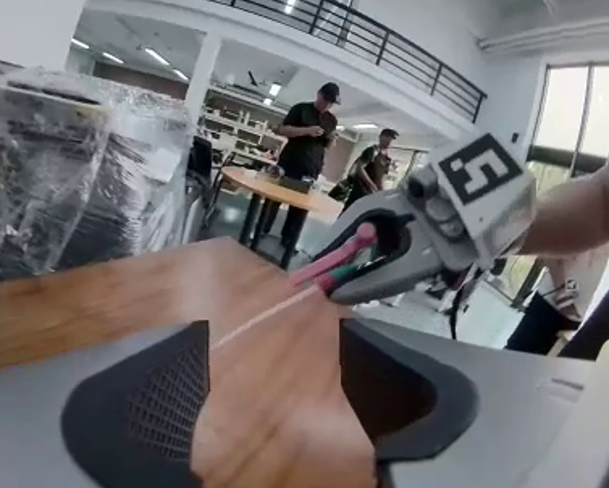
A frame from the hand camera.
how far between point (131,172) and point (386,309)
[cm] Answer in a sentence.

The actual distance between point (131,172) and point (386,309) is close to 218.4 cm.

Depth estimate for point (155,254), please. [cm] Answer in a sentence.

Seen from the camera, point (155,254) lies at a depth of 47.2 cm.

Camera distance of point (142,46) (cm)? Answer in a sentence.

In camera coordinates, point (142,46) has a depth of 303.4 cm.

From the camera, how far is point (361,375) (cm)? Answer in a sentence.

Judging by eye, point (361,375) is 8.4 cm from the camera.

